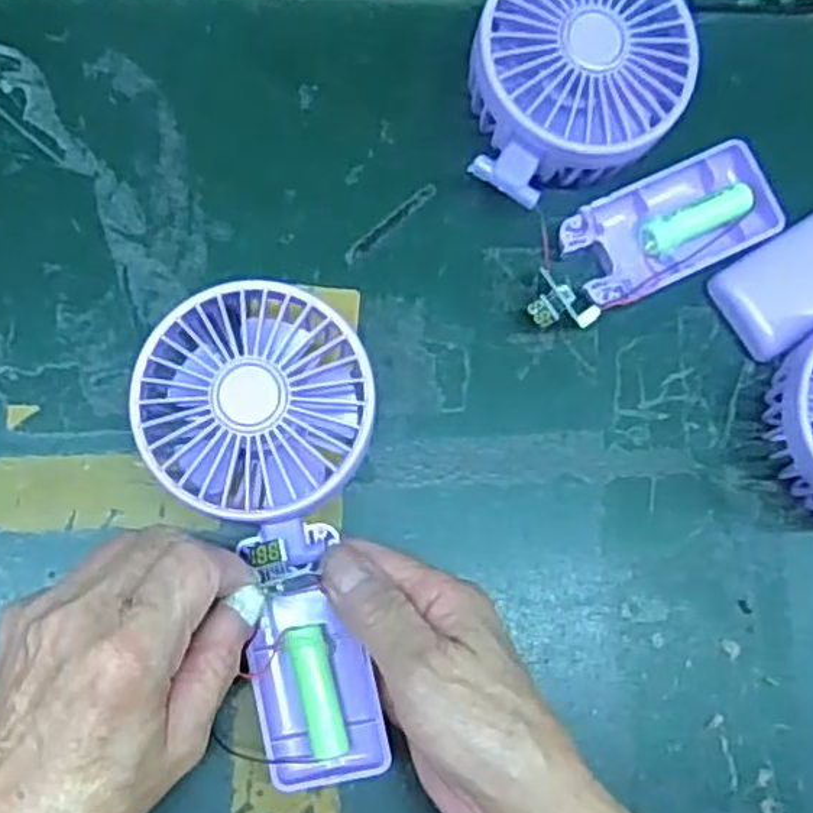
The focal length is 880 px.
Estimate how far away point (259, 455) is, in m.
0.310
